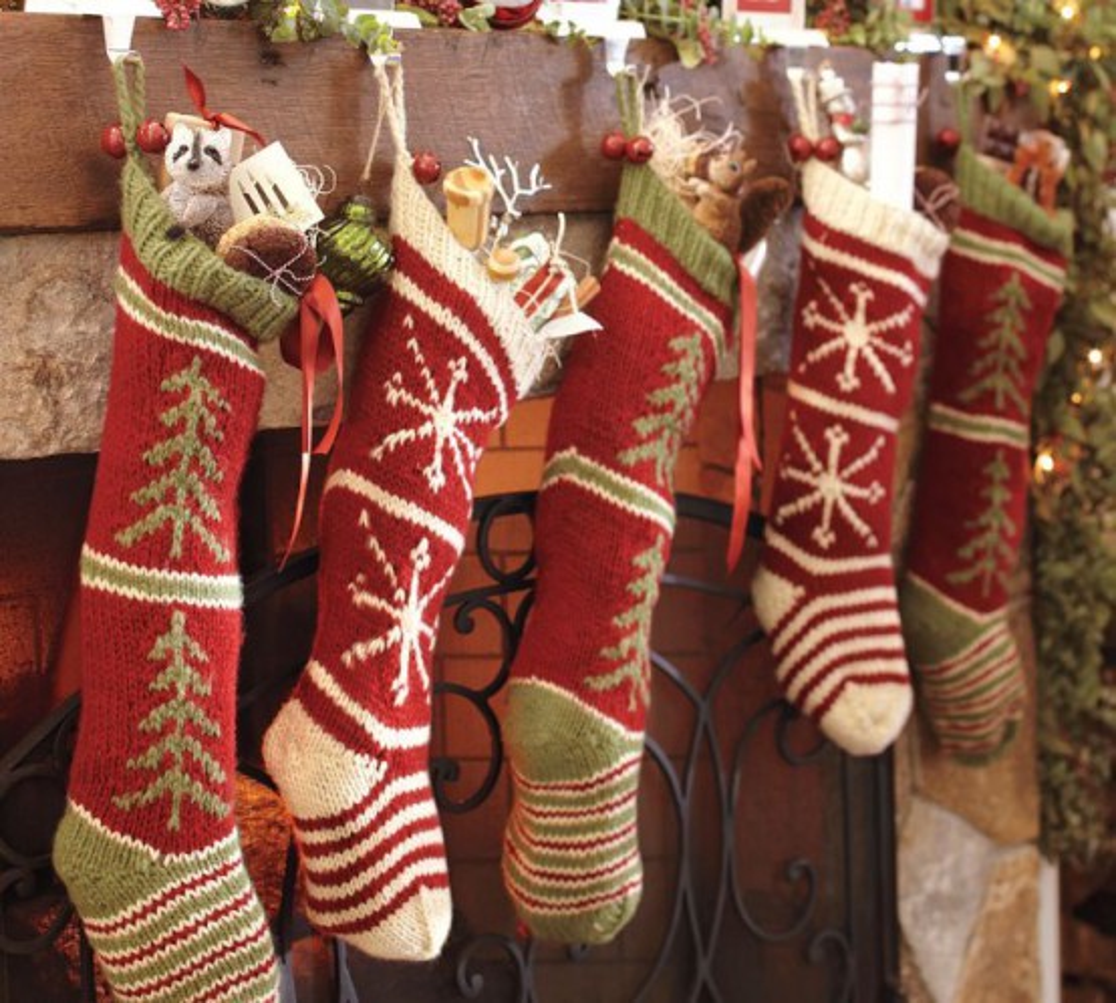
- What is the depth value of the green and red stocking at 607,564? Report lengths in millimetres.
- ~1711 millimetres.
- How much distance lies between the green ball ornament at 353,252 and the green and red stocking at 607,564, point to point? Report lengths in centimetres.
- ~32 centimetres.
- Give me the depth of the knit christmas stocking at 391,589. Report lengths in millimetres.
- ~1584 millimetres.
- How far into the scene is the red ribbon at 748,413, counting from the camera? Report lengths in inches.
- ~70 inches.
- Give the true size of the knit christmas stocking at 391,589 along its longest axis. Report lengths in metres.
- ~0.59 metres.
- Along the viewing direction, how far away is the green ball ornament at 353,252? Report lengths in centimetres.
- ~156 centimetres.
